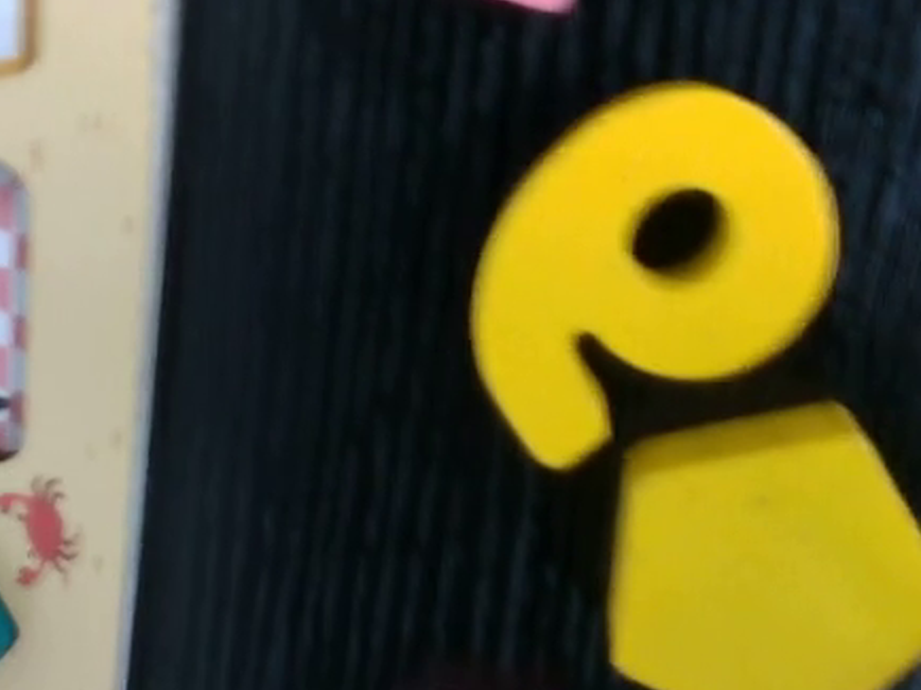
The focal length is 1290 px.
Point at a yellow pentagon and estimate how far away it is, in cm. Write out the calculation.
Location: (782, 587)
Endpoints: (614, 659), (898, 497)
Size in the image = √((898 − 614)² + (659 − 497)²) = 327 px
Actual size ≈ 3.2 cm
Distance = focal length × actual size ÷ size in the image = 1290 × 3.2 ÷ 327 = 12.6 cm
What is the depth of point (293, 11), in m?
0.130
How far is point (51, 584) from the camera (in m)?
0.150
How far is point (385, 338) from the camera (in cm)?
14.0
